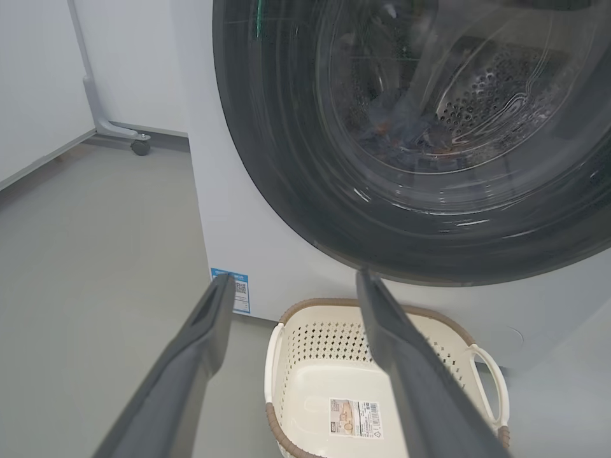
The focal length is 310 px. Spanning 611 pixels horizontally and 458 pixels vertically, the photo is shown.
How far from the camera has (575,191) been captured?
329 mm

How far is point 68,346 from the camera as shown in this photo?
51.3 centimetres

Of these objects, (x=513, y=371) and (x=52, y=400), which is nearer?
(x=52, y=400)

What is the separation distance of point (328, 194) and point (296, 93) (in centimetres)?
12.0

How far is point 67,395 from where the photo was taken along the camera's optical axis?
0.457 m

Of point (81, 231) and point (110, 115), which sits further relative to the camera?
point (110, 115)

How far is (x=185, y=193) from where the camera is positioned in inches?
34.38

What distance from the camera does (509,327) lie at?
493 millimetres

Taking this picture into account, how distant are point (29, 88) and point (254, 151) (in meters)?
0.715

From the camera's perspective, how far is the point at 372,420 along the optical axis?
0.485 metres

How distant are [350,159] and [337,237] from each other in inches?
3.85

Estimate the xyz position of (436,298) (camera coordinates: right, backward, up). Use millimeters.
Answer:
(194, -478, -103)

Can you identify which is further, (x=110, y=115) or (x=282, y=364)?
(x=110, y=115)

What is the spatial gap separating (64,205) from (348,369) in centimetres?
80.3

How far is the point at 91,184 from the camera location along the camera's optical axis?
2.827 ft

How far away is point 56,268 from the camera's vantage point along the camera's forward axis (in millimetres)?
629

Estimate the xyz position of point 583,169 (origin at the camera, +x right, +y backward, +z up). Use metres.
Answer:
(0.287, -0.327, 0.061)
